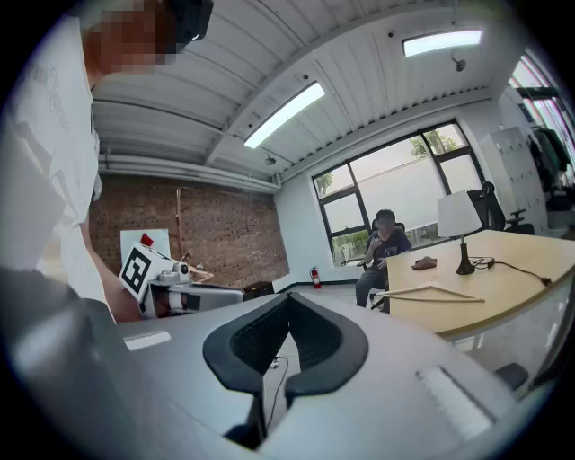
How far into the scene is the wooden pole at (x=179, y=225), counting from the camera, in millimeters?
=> I'd estimate 902 millimeters.
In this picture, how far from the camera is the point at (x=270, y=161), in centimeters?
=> Depth: 214.2 centimeters.
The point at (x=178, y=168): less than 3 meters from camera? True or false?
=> True
